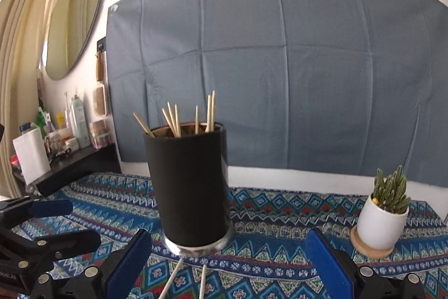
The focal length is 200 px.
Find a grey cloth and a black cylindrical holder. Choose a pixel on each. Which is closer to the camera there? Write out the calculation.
Grey cloth: at (331, 68), depth: about 34.3 cm
Black cylindrical holder: at (187, 167), depth: about 20.9 cm
Depths: 20.9 < 34.3
Answer: black cylindrical holder
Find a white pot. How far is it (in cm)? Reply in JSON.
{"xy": [379, 227], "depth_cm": 19.6}
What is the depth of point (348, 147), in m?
0.405
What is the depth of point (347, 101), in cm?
36.2
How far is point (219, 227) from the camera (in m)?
0.262
